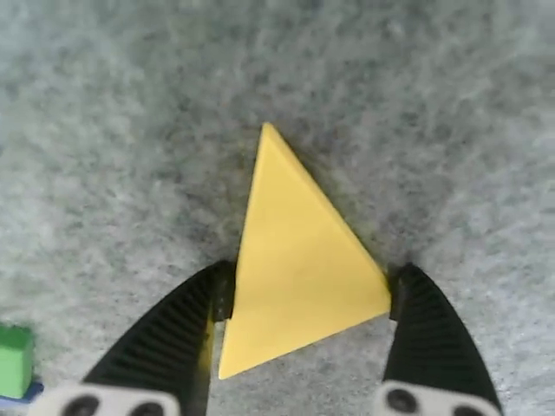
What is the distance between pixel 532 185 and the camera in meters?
0.097

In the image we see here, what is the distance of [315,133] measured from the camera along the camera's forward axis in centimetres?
8.9

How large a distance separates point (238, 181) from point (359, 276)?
0.044m

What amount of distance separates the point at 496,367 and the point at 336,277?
8.5 centimetres

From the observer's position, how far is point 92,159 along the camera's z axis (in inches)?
3.69

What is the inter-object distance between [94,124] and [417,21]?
7.1 centimetres

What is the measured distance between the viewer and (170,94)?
3.29 inches

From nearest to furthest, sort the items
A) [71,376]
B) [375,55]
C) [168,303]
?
[375,55] → [168,303] → [71,376]

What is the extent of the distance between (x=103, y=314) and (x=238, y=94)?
9.2cm

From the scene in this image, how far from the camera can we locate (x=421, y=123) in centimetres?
8.7

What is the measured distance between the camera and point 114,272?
118 millimetres

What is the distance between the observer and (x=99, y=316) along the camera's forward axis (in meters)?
0.132

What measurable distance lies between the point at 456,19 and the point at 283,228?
5.9cm

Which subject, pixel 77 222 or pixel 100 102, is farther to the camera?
pixel 77 222

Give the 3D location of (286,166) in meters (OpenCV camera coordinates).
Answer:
(0.000, -0.010, 0.092)

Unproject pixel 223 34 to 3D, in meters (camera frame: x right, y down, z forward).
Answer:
(-0.012, -0.034, 0.076)

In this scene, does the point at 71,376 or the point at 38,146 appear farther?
the point at 71,376

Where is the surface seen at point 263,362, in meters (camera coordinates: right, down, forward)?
(-0.008, 0.053, 0.135)

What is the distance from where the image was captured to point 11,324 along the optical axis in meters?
0.135

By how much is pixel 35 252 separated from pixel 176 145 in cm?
5.8

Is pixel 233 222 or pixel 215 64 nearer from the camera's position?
pixel 215 64

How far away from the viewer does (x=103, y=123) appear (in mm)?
88

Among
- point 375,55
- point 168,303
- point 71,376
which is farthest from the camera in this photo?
point 71,376
